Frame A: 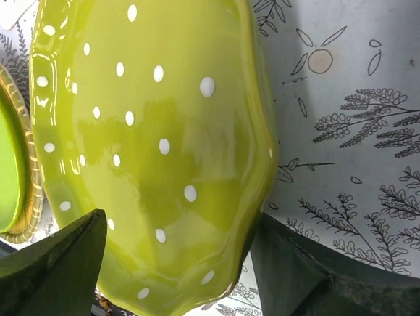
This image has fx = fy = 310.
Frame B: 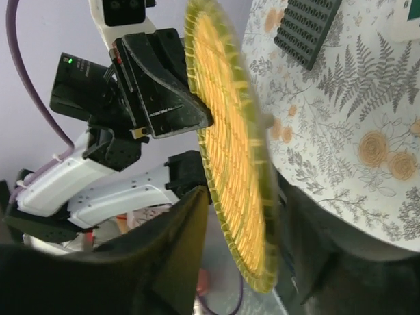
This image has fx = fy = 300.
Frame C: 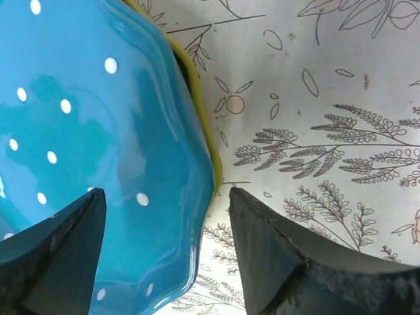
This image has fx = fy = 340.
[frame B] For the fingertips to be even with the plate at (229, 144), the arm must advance 0.063m.
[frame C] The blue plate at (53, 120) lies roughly 0.079m from the fingertips.
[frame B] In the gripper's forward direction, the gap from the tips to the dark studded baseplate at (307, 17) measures 0.352m.
